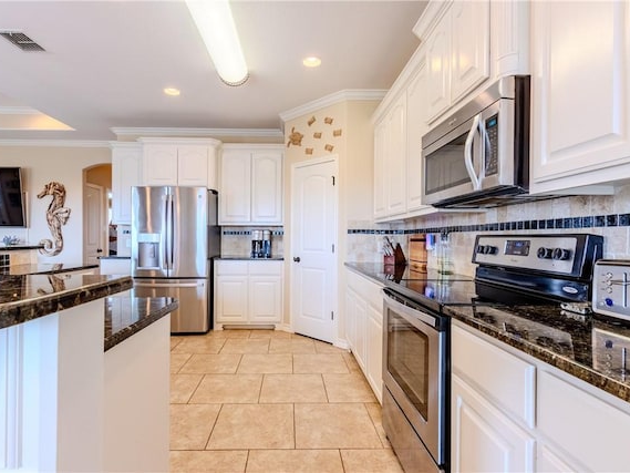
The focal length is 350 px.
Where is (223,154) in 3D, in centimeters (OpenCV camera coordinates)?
(-122, -108, 463)

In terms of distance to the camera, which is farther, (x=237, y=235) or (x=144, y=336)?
(x=237, y=235)

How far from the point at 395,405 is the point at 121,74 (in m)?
3.58

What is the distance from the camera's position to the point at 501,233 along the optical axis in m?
1.99

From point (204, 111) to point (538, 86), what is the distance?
3766mm

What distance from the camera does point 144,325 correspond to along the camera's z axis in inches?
44.4

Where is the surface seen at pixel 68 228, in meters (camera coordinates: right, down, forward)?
(-3.95, -0.12, 5.53)

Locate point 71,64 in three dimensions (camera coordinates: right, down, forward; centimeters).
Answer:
(-217, -153, 308)

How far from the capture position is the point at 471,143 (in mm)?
1503

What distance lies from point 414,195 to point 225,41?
170cm

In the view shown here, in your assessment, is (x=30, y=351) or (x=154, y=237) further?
(x=154, y=237)

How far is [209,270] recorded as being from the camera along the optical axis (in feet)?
14.2

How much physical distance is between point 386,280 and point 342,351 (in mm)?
1713

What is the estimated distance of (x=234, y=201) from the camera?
15.2 ft

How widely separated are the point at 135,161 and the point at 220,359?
2985 millimetres

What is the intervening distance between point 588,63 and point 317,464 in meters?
1.99

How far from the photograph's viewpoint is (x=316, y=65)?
3.13 m

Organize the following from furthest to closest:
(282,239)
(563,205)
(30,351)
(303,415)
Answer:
(282,239) → (303,415) → (563,205) → (30,351)

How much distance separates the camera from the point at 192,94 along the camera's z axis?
3.72m

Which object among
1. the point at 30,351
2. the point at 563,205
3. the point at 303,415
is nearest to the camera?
the point at 30,351

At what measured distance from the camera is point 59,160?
5.50 meters

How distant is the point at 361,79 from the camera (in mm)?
3402

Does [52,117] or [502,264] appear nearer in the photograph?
[502,264]
